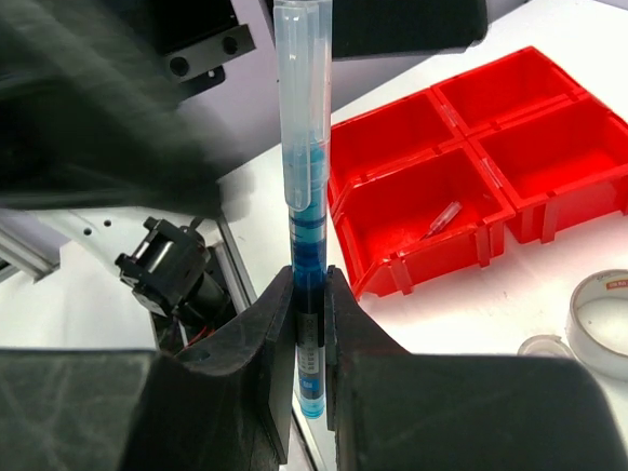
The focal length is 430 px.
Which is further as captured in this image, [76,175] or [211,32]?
[211,32]

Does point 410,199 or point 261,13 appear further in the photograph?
point 261,13

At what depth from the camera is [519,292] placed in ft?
1.394

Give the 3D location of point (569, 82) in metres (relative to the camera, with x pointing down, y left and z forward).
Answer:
(-0.185, -0.309, 0.494)

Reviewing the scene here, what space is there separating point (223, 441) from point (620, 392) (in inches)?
16.14

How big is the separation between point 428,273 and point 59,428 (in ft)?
1.463

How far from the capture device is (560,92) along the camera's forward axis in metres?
0.522

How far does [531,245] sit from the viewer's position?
1.474 feet

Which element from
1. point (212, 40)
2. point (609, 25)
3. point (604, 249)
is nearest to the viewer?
point (212, 40)

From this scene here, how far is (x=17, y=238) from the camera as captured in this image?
26.42 inches

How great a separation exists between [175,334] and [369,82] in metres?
0.527

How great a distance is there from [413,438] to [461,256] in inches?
17.03

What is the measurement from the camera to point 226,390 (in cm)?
4.5

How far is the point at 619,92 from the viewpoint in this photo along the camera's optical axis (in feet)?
1.740

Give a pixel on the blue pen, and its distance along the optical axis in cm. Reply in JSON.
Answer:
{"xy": [306, 183], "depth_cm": 10.5}

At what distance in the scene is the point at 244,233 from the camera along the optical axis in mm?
616

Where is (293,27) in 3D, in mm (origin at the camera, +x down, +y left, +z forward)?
(-43, 4, 86)

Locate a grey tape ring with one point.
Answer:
[622,323]

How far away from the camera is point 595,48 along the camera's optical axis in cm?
59.4
